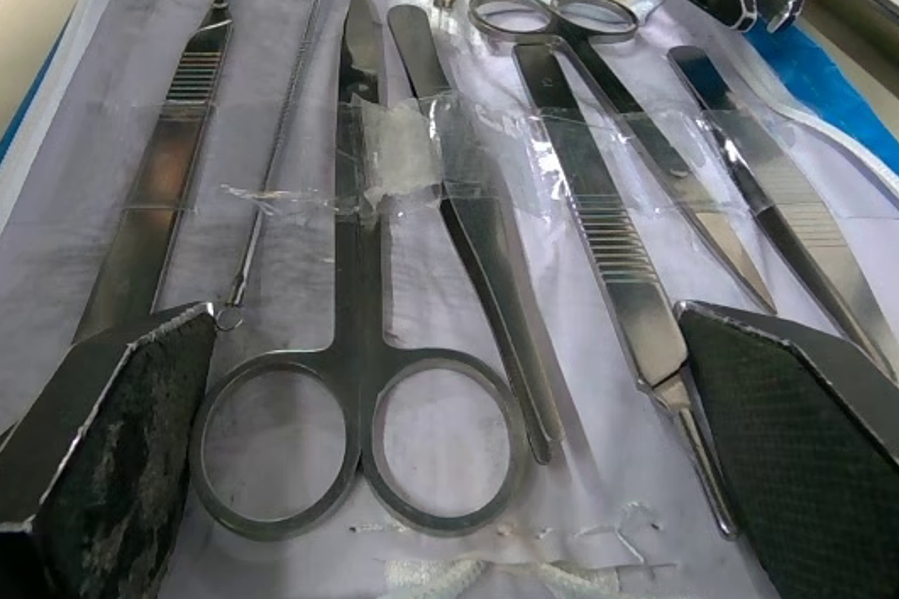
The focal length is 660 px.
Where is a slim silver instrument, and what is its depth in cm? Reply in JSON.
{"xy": [628, 281], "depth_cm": 10.9}
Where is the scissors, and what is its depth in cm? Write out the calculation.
Position in the image: (358, 366)
Endpoints: (275, 352), (500, 512)
Size in the image = sqrt((500 - 275)^2 + (512 - 352)^2) = 276 px
Real size: about 3.9 cm
Distance from the camera = focal length * real size / size in the image = 660 * 3.9 / 276 = 9.3 cm
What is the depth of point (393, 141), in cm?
12.9
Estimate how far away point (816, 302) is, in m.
0.109
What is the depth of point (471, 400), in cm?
9.4
